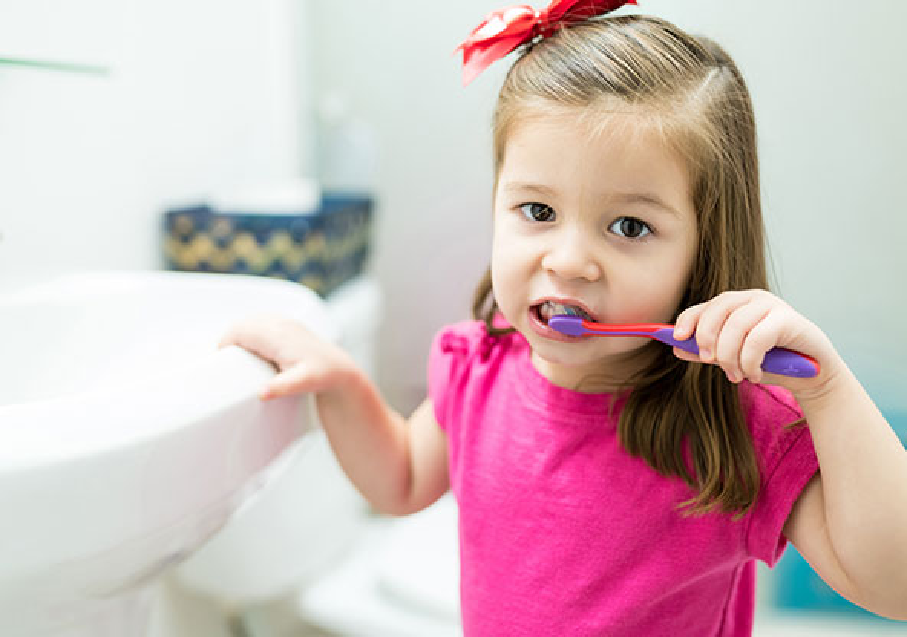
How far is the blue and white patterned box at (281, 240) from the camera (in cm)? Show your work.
Edges: (162, 244), (370, 244)
Actual span ~ 25.7 cm
Span in pixels = 370 - 162 = 208 px
Focal length ~ 780 px
Depth = focal length * actual span / span in pixels = 780 * 25.7 / 208 = 96.4 cm
